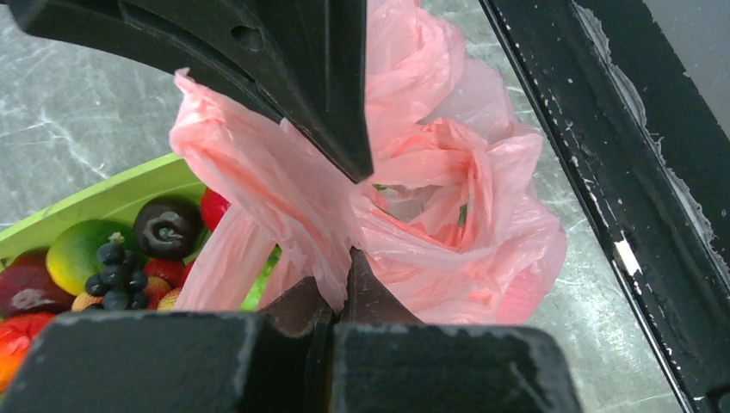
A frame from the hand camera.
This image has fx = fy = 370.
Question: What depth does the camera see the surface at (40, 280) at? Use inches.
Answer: 13.5 in

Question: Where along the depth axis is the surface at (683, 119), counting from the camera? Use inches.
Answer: 12.5 in

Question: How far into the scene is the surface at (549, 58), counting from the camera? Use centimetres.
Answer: 34.5 cm

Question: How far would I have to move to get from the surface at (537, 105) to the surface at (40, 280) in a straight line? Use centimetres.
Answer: 49.2 cm

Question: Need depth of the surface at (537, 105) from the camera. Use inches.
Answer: 13.6 in

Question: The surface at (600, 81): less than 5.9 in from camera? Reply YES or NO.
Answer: NO

